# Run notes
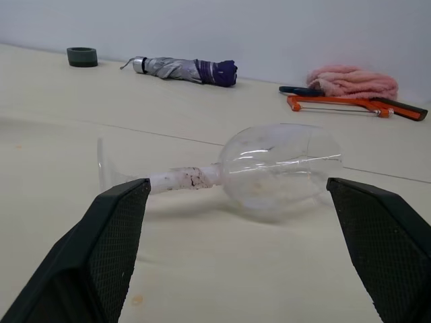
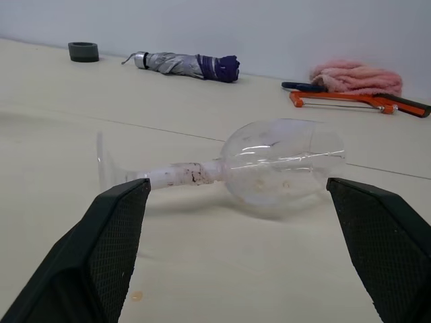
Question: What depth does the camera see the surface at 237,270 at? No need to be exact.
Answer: Around 16 cm.

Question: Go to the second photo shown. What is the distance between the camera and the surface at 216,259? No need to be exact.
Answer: Around 17 cm.

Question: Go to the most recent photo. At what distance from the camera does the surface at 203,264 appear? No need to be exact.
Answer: Around 16 cm.

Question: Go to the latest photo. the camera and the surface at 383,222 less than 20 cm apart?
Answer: Yep.

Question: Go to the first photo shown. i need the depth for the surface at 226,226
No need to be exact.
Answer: Around 20 cm.

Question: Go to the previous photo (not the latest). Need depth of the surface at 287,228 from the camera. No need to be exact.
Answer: Around 20 cm.

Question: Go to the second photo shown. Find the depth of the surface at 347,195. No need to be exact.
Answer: Around 9 cm.

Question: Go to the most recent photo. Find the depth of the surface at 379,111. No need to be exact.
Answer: Around 50 cm.

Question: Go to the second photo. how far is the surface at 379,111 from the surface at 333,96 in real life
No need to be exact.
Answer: Around 9 cm.

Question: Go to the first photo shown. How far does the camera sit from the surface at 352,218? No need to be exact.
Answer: Around 9 cm.

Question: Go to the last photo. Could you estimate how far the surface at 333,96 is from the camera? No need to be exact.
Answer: Around 54 cm.

